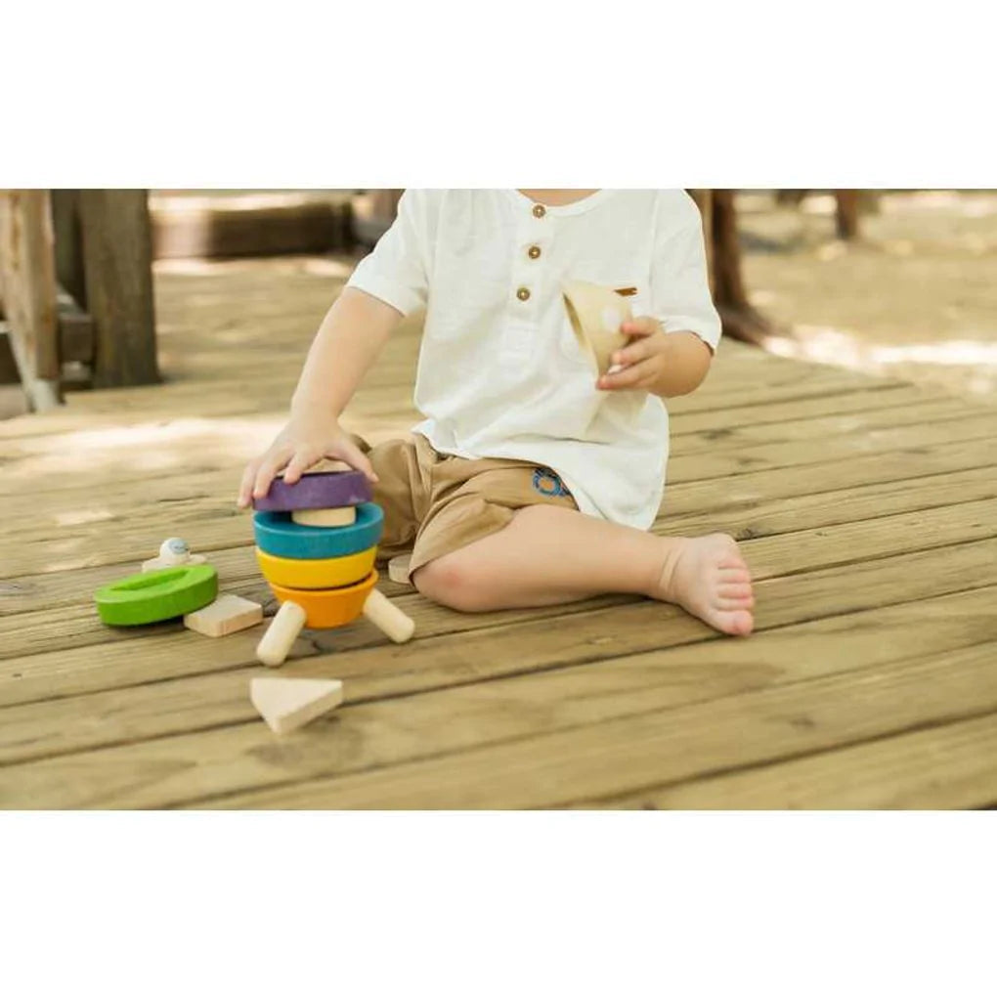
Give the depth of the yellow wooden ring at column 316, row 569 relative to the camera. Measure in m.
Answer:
1.589 metres
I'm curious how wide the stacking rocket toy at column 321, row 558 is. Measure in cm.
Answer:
8.7 centimetres
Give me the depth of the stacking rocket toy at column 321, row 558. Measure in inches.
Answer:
62.4 inches
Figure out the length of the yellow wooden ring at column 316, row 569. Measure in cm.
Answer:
8.4 centimetres
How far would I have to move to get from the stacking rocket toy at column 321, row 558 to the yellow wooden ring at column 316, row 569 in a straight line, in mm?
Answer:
10 millimetres
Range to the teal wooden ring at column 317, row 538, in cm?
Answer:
157.9 centimetres
